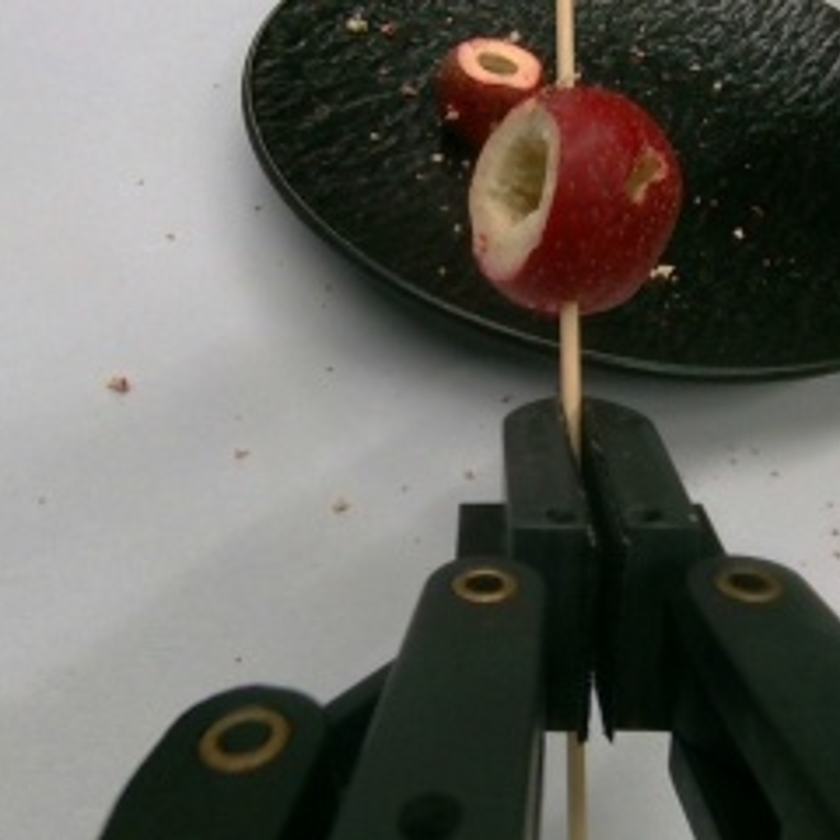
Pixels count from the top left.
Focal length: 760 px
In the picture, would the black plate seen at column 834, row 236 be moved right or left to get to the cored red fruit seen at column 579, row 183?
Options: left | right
left
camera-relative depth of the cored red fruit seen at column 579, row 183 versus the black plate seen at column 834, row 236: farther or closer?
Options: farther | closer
closer
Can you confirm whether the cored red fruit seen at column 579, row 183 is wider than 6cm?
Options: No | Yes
No
